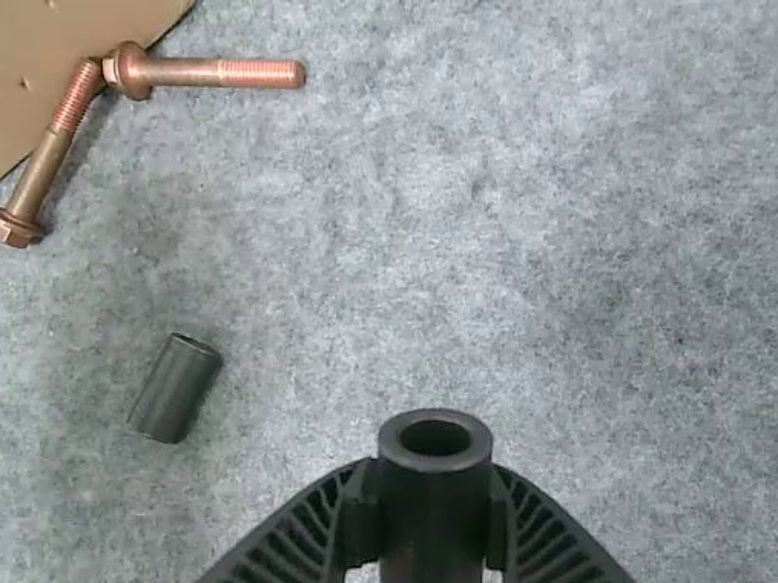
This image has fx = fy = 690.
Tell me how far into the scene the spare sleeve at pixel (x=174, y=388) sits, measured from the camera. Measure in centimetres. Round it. 23
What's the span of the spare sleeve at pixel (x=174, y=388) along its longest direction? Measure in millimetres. 36
